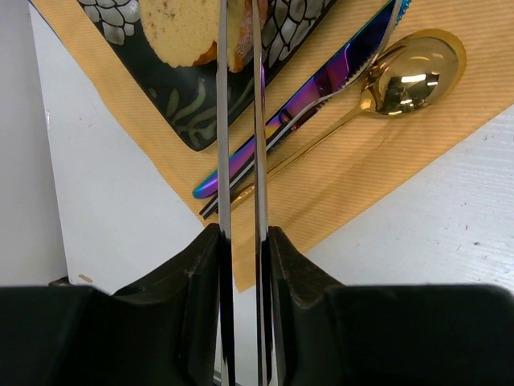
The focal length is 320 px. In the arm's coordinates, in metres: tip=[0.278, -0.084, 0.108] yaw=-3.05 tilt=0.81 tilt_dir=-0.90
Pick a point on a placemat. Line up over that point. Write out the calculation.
Placemat: at (373, 154)
Going straight down, the gripper lands at: (313, 193)
Error right in the image ≈ 0.039 m
Error up in the image ≈ 0.030 m
Image right, in the arm's axes = (cos(yaw), sin(yaw)) = (cos(-3.05), sin(-3.05)) = (-0.996, -0.091)
Image up, in the arm's axes = (-sin(yaw), cos(yaw)) = (0.091, -0.996)
Move = error right × image right + error up × image up = 0.039 × (-0.996, -0.091) + 0.030 × (0.091, -0.996) = (-0.036, -0.033) m
Target = tip + move = (0.278, -0.084) + (-0.036, -0.033) = (0.242, -0.117) m
Length of the move = √((-0.036)² + (-0.033)²) = 0.049 m
Lined up already (within 0.02 m)? 0.049 ≥ 0.02, so no
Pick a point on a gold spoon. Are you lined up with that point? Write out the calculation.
Gold spoon: at (420, 68)
Going straight down, the gripper lands at: (313, 193)
Error right in the image ≈ 0.061 m
Error up in the image ≈ 0.078 m
Image right, in the arm's axes = (cos(yaw), sin(yaw)) = (cos(-3.05), sin(-3.05)) = (-0.996, -0.091)
Image up, in the arm's axes = (-sin(yaw), cos(yaw)) = (0.091, -0.996)
Move = error right × image right + error up × image up = 0.061 × (-0.996, -0.091) + 0.078 × (0.091, -0.996) = (-0.054, -0.083) m
Target = tip + move = (0.278, -0.084) + (-0.054, -0.083) = (0.224, -0.167) m
Length of the move = √((-0.054)² + (-0.083)²) = 0.099 m
Lined up (within 0.02 m)? 0.099 ≥ 0.02, so no
